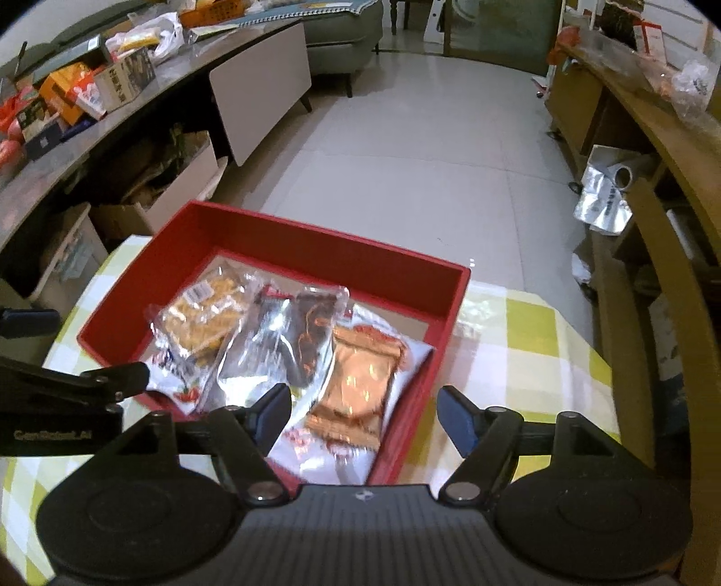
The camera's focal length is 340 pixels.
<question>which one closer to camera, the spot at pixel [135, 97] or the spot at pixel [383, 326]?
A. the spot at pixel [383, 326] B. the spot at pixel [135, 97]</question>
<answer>A. the spot at pixel [383, 326]</answer>
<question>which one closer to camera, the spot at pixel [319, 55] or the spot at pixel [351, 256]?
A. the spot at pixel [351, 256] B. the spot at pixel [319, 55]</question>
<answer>A. the spot at pixel [351, 256]</answer>
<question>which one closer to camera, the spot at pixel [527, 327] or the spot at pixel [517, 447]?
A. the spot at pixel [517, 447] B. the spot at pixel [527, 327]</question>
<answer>A. the spot at pixel [517, 447]</answer>
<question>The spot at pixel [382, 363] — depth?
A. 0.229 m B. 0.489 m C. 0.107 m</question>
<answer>A. 0.229 m</answer>
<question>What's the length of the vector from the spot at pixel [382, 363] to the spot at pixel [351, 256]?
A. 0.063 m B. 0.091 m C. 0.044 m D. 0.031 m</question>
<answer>B. 0.091 m</answer>
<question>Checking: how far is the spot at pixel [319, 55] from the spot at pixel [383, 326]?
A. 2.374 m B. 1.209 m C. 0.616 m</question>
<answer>B. 1.209 m</answer>
